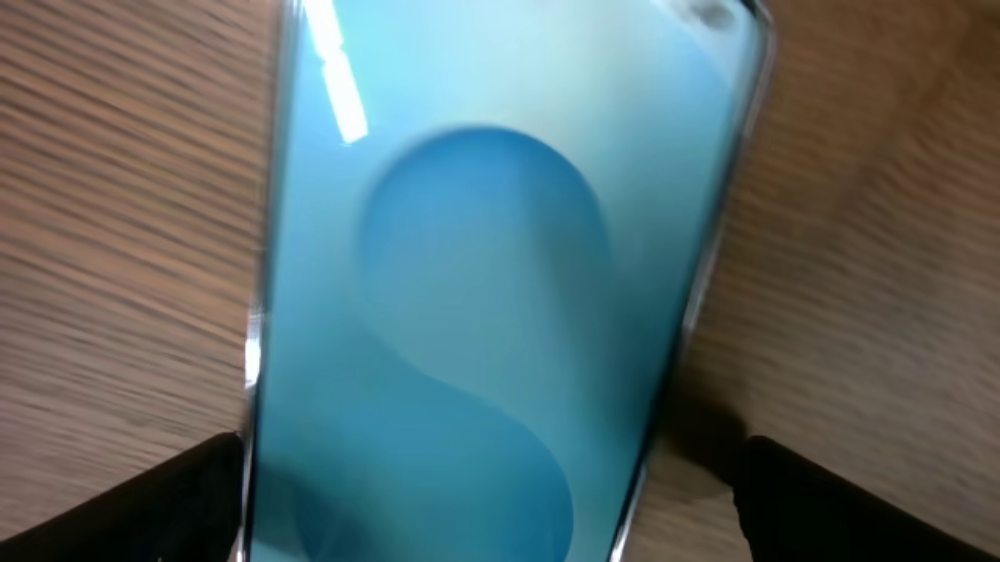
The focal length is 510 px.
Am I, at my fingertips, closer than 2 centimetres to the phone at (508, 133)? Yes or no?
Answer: No.
